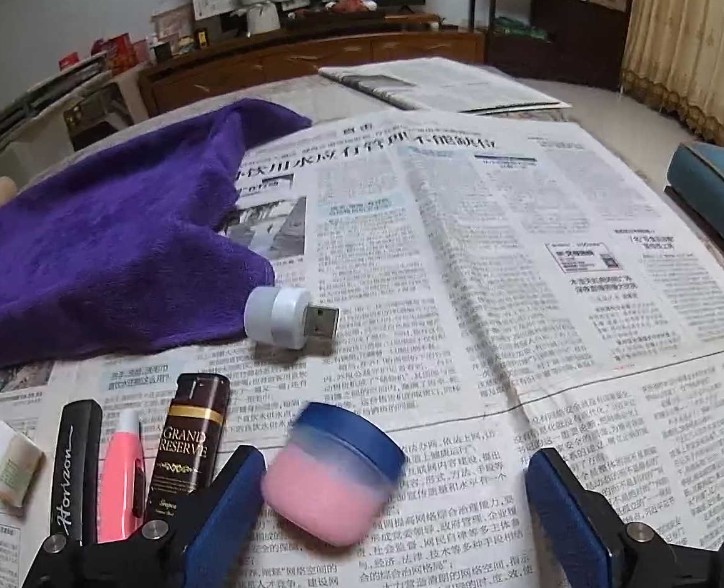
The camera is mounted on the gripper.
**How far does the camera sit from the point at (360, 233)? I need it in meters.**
Depth: 0.199 meters.

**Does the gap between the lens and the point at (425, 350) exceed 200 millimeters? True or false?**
False.

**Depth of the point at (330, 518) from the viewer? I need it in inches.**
Estimated at 3.4 inches.

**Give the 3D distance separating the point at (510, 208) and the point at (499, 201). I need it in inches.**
I get 0.4 inches.

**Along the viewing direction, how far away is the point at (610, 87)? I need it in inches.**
Around 77.1 inches.

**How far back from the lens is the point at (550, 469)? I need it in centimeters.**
I'd say 8.7 centimeters.

